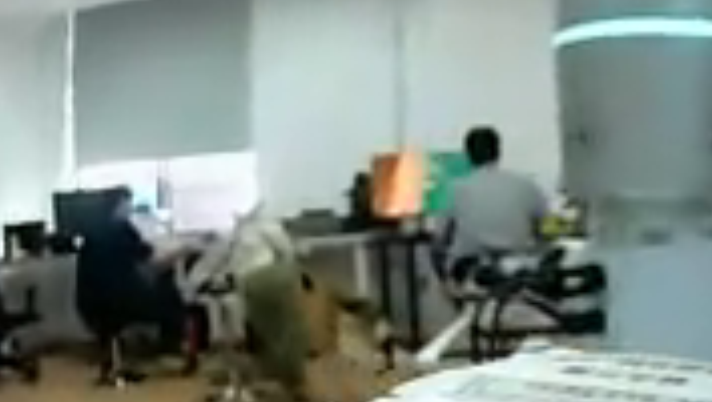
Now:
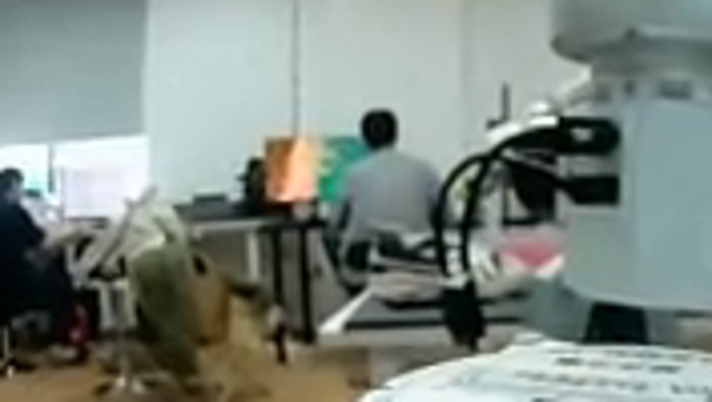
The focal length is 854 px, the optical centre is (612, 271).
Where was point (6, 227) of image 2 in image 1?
[114, 242]
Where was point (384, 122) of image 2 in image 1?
[487, 140]
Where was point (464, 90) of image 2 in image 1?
hidden
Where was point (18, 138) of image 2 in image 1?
[127, 154]
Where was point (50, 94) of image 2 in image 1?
[156, 112]
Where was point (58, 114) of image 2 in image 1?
[166, 131]
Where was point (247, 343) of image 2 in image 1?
[354, 355]
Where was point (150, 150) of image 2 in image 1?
[258, 165]
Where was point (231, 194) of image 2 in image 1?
[338, 210]
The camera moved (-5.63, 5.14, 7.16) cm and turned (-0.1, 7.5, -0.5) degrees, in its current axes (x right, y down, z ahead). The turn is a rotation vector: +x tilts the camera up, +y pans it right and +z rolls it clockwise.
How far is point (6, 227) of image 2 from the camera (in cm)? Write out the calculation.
In image 1: (114, 242)
Lens distortion: too large to triangulate
Estimated depth ≈ 377.4 cm
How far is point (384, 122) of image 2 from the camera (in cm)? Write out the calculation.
In image 1: (487, 140)
Lens distortion: too large to triangulate
Estimated depth ≈ 401.3 cm
